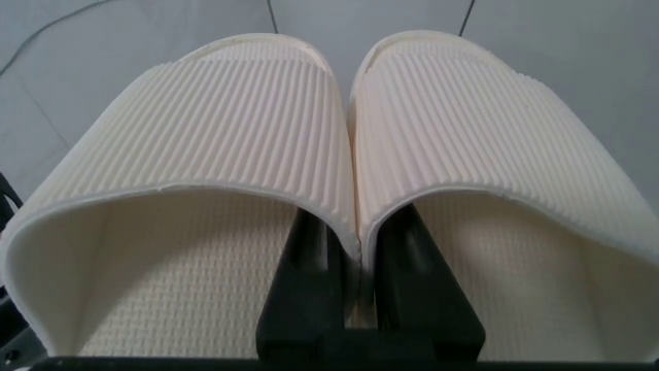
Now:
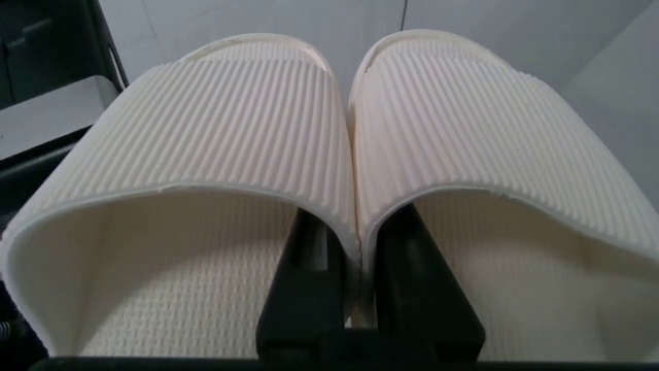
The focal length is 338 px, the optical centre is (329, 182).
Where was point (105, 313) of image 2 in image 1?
moved
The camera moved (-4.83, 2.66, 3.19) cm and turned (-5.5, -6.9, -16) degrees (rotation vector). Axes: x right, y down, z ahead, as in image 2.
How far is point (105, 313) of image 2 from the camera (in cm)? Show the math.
Same point in image 1: it moved, so can't triangulate
Depth by eye ~ 11.4 cm
